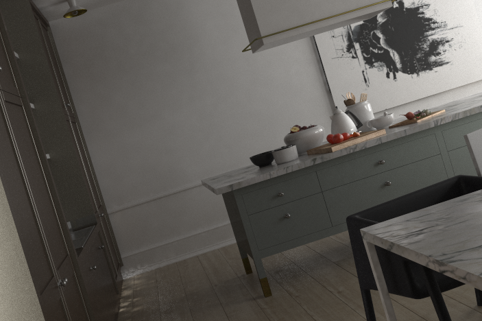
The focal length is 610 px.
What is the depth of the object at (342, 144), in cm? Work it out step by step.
Edge pixels: (307, 154), (385, 132)
Actual size ≈ 50.7 cm
Size in pixels = √((385 − 307)² + (154 − 132)²) = 81 px
Depth = focal length × actual size ÷ size in pixels = 610 × 50.7 ÷ 81 = 381.8 cm
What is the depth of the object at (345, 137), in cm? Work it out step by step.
Edge pixels: (326, 139), (359, 136)
Actual size ≈ 20.6 cm
Size in pixels = √((359 − 326)² + (139 − 136)²) = 33 px
Depth = focal length × actual size ÷ size in pixels = 610 × 20.6 ÷ 33 = 380.8 cm
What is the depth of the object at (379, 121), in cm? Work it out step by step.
Edge pixels: (370, 126), (393, 113)
Actual size ≈ 17.9 cm
Size in pixels = √((393 − 370)² + (126 − 113)²) = 26 px
Depth = focal length × actual size ÷ size in pixels = 610 × 17.9 ÷ 26 = 420.0 cm
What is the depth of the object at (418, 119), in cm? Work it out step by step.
Edge pixels: (389, 127), (445, 111)
Actual size ≈ 38.2 cm
Size in pixels = √((445 − 389)² + (127 − 111)²) = 58 px
Depth = focal length × actual size ÷ size in pixels = 610 × 38.2 ÷ 58 = 401.8 cm
